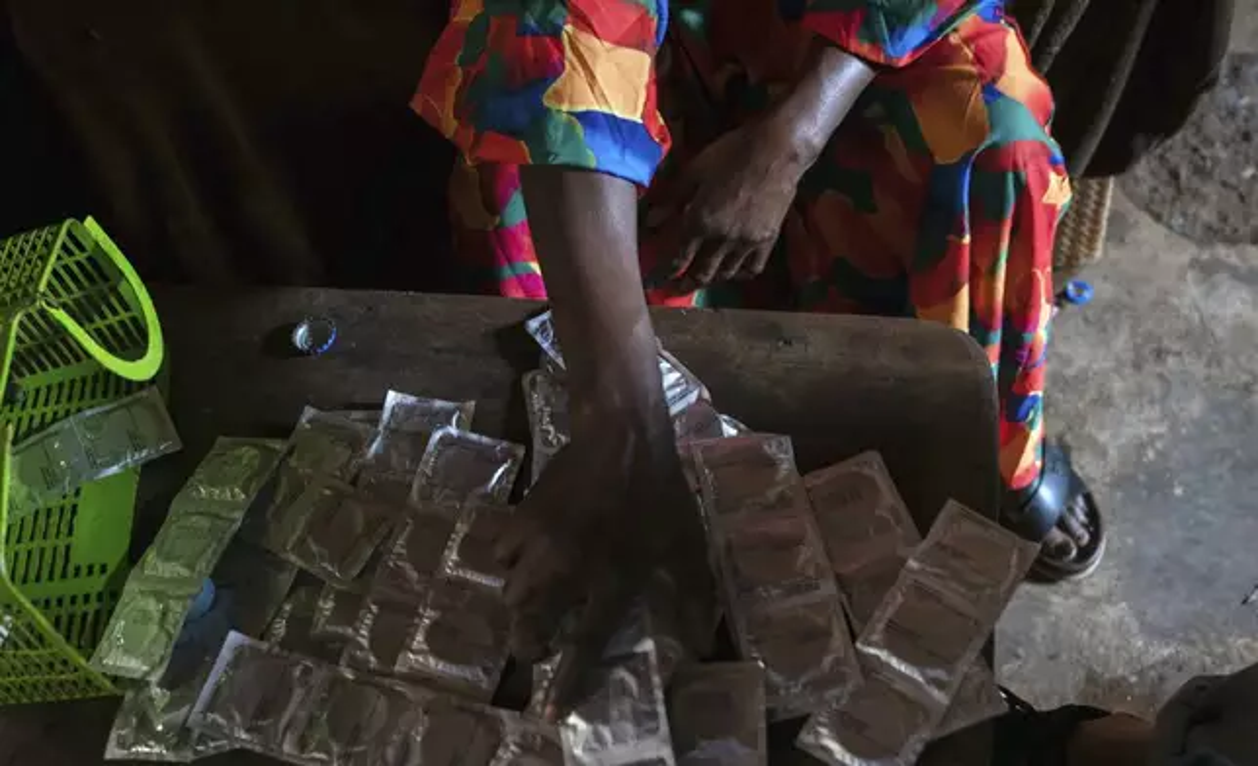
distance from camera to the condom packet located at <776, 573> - 112.2 centimeters
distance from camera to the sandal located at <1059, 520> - 163.1 centimeters
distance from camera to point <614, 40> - 115.0 centimeters
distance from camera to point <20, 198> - 144.3 centimeters
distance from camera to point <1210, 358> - 177.2 centimeters
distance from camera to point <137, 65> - 132.8 centimeters
